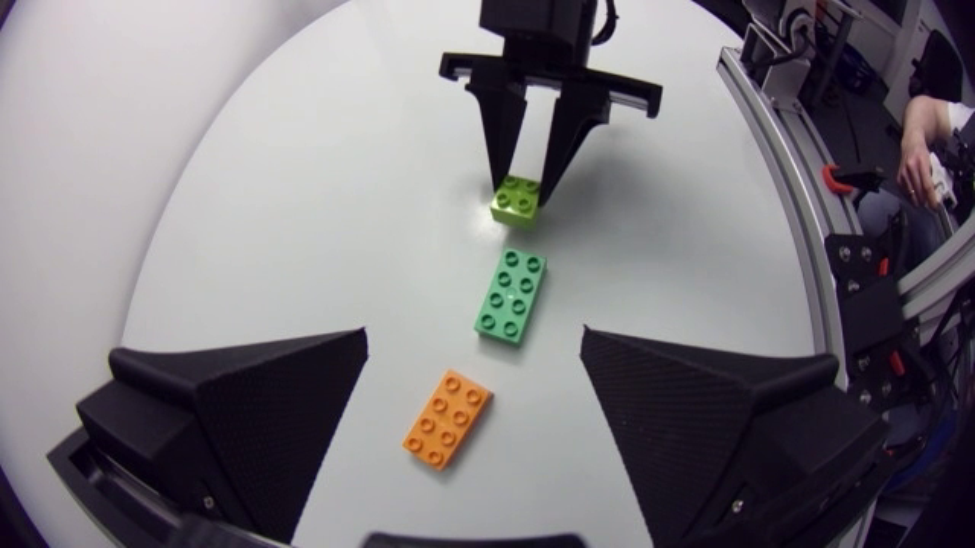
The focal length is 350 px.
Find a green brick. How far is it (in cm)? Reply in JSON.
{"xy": [515, 282], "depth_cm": 23.5}
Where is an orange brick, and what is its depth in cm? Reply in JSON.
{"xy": [459, 401], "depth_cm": 20.4}
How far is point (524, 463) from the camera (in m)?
0.19
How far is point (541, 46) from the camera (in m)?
0.20
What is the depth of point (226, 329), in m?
0.29
